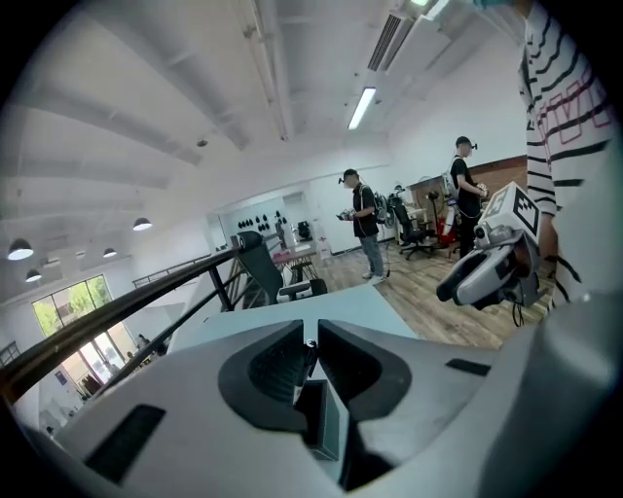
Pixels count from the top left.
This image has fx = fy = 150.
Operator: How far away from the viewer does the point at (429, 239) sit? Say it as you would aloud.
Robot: two hundred eighty-three centimetres
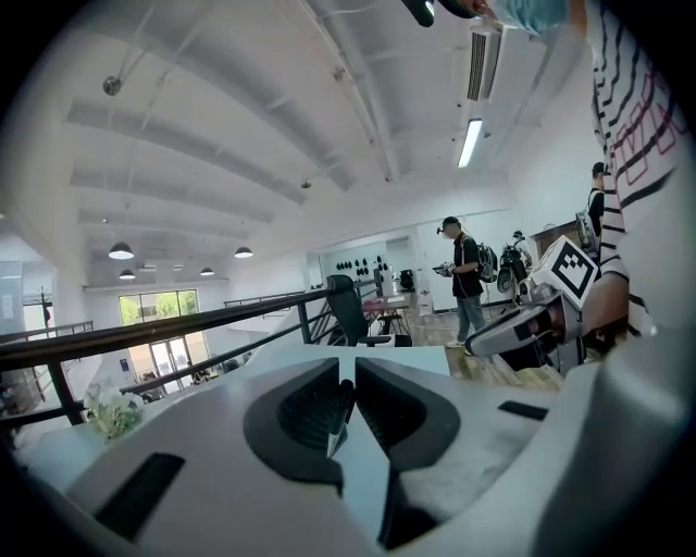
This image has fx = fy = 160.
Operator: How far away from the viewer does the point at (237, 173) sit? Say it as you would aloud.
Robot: two hundred seventy-seven centimetres
